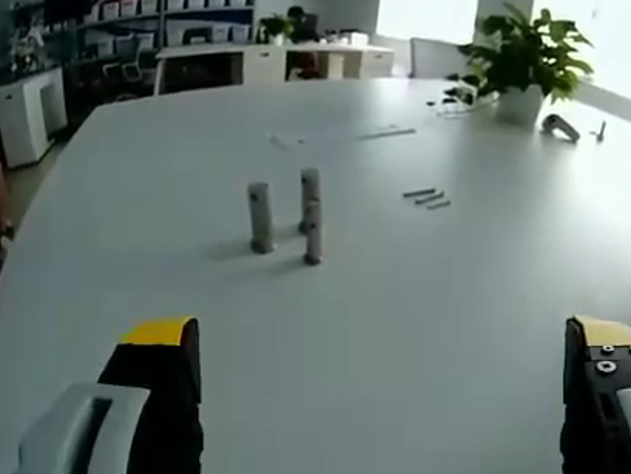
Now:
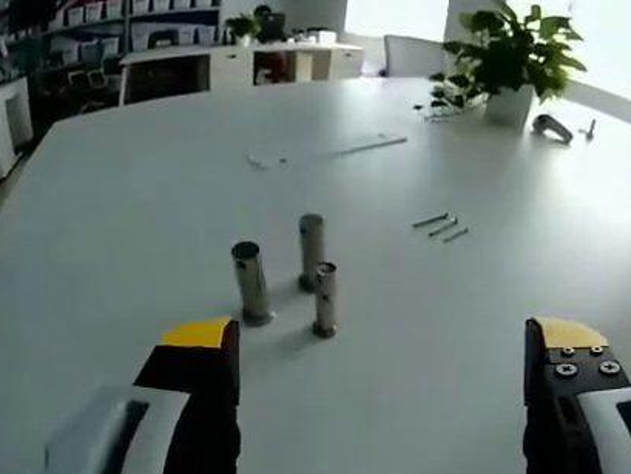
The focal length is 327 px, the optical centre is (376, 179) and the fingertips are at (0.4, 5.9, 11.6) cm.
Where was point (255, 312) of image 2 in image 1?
[261, 244]
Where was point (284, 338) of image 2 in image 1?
[280, 263]
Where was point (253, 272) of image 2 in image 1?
[261, 205]
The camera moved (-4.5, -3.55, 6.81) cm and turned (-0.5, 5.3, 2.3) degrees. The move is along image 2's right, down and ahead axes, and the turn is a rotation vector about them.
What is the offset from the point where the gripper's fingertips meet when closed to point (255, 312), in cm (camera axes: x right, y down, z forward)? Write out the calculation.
Same point in image 1: (261, 244)
Lens distortion: too large to triangulate
Estimated depth ~ 21.1 cm
Right of the camera ~ -8.8 cm
Down from the camera ~ 9.7 cm
Offset = (right, down, depth) - fingertips = (-8.8, 9.7, 21.1) - (0.4, 5.9, 11.6) = (-9.2, 3.8, 9.5) cm
Would closing now pinch that exact spot? no
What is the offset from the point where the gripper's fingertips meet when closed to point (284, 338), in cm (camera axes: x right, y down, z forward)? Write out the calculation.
Same point in image 1: (280, 263)
Lens distortion: too large to triangulate
Estimated depth ~ 20.8 cm
Right of the camera ~ -6.6 cm
Down from the camera ~ 11.5 cm
Offset = (right, down, depth) - fingertips = (-6.6, 11.5, 20.8) - (0.4, 5.9, 11.6) = (-7.0, 5.6, 9.2) cm
Would closing now pinch that exact spot? no
